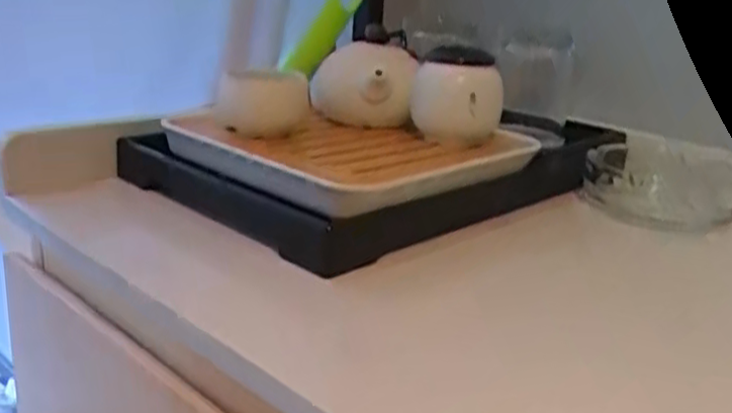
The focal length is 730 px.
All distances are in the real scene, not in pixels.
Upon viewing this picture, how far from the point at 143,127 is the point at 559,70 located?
345mm

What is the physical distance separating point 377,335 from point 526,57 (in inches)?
10.79

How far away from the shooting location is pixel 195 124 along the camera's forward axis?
0.552m

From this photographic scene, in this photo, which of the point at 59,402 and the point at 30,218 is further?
the point at 59,402

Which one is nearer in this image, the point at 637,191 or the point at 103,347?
the point at 103,347

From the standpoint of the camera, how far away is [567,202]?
520mm

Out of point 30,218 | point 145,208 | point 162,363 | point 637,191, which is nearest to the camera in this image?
point 162,363

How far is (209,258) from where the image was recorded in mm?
401

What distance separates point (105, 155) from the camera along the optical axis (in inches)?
19.71

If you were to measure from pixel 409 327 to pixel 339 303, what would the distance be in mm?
77

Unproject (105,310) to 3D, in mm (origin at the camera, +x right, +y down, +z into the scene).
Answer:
(-148, 59, 412)

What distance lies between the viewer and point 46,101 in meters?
0.511

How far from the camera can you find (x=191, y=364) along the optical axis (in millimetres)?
377

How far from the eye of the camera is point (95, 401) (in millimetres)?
500

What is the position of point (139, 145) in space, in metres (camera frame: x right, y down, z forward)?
(-0.154, -0.041, 0.492)

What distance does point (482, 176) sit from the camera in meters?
0.476

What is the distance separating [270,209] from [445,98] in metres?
0.152

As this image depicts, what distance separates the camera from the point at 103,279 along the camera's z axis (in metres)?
0.397

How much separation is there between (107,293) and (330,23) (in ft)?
1.120

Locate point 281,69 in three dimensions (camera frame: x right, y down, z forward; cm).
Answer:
(-7.4, -12.0, 63.8)

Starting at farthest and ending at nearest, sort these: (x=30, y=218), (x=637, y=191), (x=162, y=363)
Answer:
(x=637, y=191) > (x=30, y=218) > (x=162, y=363)

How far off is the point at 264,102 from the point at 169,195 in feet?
0.521
